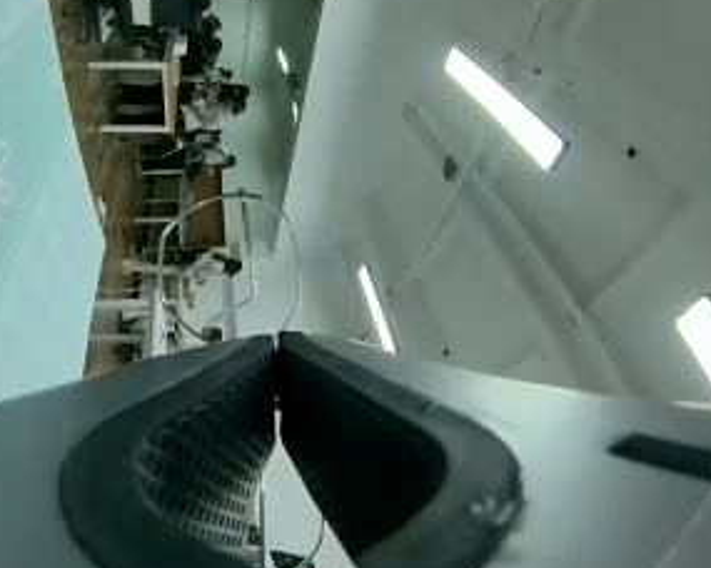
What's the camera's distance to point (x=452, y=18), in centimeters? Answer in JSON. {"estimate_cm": 318}
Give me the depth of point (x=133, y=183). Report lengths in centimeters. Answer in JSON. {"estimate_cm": 401}
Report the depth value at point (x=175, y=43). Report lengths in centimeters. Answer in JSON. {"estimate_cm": 246}
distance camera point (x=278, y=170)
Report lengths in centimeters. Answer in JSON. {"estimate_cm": 495}
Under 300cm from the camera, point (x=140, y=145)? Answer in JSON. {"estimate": false}
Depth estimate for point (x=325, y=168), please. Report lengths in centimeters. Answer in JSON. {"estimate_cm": 442}
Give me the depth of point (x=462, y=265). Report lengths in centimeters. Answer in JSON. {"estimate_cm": 390}
